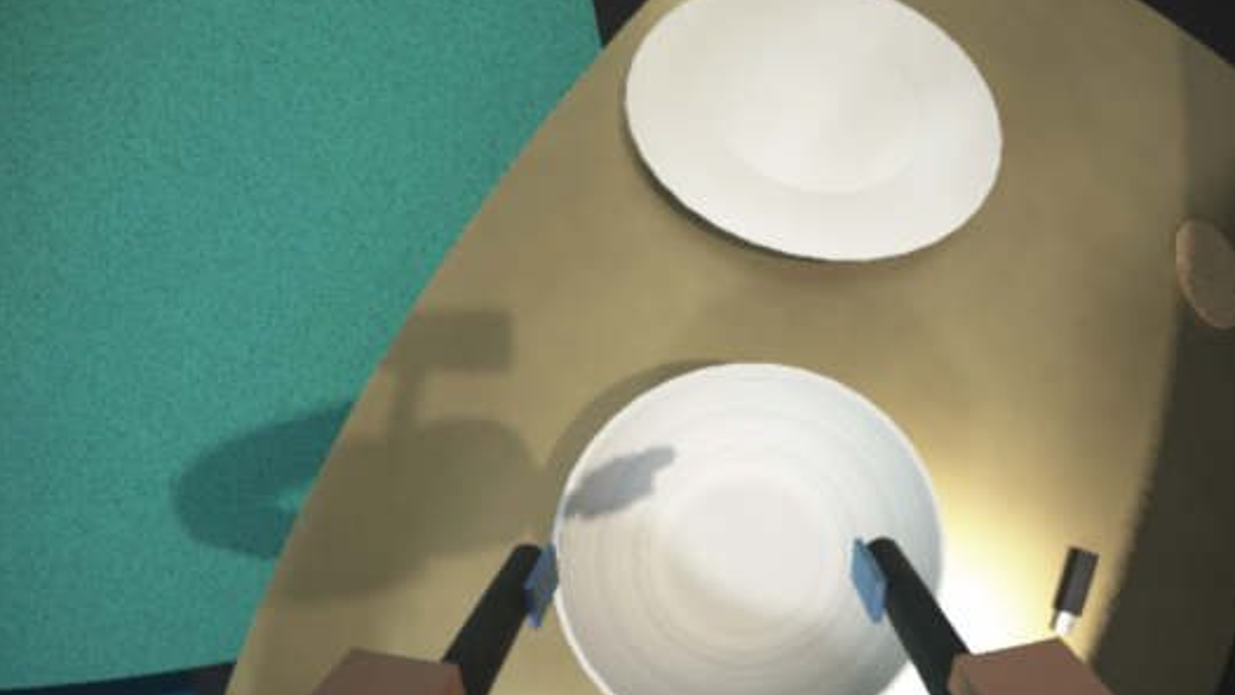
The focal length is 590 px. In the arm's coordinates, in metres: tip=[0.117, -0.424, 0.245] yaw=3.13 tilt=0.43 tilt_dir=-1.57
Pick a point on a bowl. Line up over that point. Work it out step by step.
Bowl: pixel (740, 555)
Where the gripper would land: (706, 546)
Error right in the image ≈ 0.017 m
Error up in the image ≈ -0.005 m
Image right, in the arm's axes = (cos(yaw), sin(yaw)) = (cos(3.13), sin(3.13)) = (-1.000, 0.012)
Image up, in the arm's axes = (-sin(yaw), cos(yaw)) = (-0.012, -1.000)
Move = error right · image right + error up · image up = 0.017 · (-1.000, 0.012) + (-0.005) · (-0.012, -1.000) = (-0.017, 0.005) m
Target = tip + move = (0.117, -0.424) + (-0.017, 0.005) = (0.100, -0.419) m
Length of the move = √((-0.017)² + 0.005²) = 0.018 m
Lined up before the move (within 0.02 m)? 0.018 < 0.02, so yes
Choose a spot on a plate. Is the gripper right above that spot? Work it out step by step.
Plate: pixel (813, 118)
Where the gripper would land: (706, 546)
Error right in the image ≈ 0.078 m
Error up in the image ≈ 0.262 m
Image right, in the arm's axes = (cos(yaw), sin(yaw)) = (cos(3.13), sin(3.13)) = (-1.000, 0.012)
Image up, in the arm's axes = (-sin(yaw), cos(yaw)) = (-0.012, -1.000)
Move = error right · image right + error up · image up = 0.078 · (-1.000, 0.012) + 0.262 · (-0.012, -1.000) = (-0.081, -0.261) m
Target = tip + move = (0.117, -0.424) + (-0.081, -0.261) = (0.036, -0.685) m
Length of the move = √((-0.081)² + (-0.261)²) = 0.273 m
Lined up (within 0.02 m)? 0.273 ≥ 0.02, so no
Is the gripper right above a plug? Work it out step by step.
Plug: pixel (1074, 590)
Where the gripper would land: (706, 546)
Error right in the image ≈ 0.209 m
Error up in the image ≈ -0.045 m
Image right, in the arm's axes = (cos(yaw), sin(yaw)) = (cos(3.13), sin(3.13)) = (-1.000, 0.012)
Image up, in the arm's axes = (-sin(yaw), cos(yaw)) = (-0.012, -1.000)
Move = error right · image right + error up · image up = 0.209 · (-1.000, 0.012) + (-0.045) · (-0.012, -1.000) = (-0.208, 0.048) m
Target = tip + move = (0.117, -0.424) + (-0.208, 0.048) = (-0.091, -0.376) m
Length of the move = √((-0.208)² + 0.048²) = 0.213 m
Lined up (within 0.02 m)? 0.213 ≥ 0.02, so no
